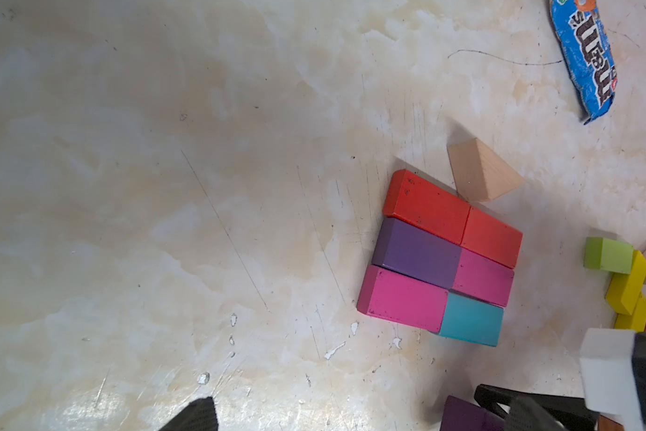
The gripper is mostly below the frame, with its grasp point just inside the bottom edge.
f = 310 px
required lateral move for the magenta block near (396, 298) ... Right.
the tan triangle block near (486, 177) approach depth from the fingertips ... 14 cm.
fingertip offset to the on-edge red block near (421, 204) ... 4 cm right; 2 cm up; 13 cm forward.
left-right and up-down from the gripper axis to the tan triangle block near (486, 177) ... 9 cm right; 3 cm up.
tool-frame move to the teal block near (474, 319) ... 9 cm right; 6 cm down; 12 cm forward.
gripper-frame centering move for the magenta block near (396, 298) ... 2 cm right; 3 cm down.
